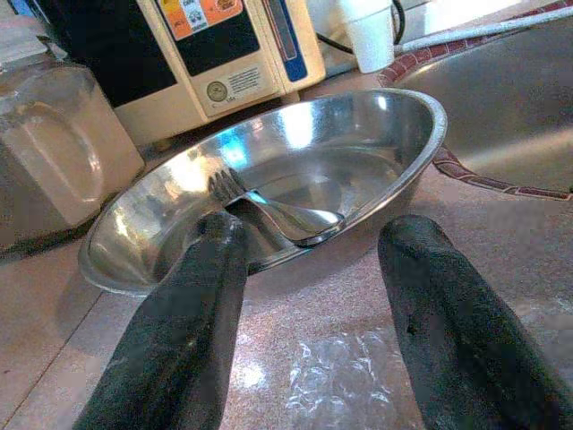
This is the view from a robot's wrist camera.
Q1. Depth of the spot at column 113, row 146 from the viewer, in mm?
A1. about 296 millimeters

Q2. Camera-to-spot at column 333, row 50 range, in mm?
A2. about 449 millimeters

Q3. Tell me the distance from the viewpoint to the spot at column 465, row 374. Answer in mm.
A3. about 61 millimeters

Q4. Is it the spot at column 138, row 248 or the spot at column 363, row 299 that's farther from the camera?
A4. the spot at column 138, row 248

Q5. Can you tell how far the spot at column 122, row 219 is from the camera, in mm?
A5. about 201 millimeters

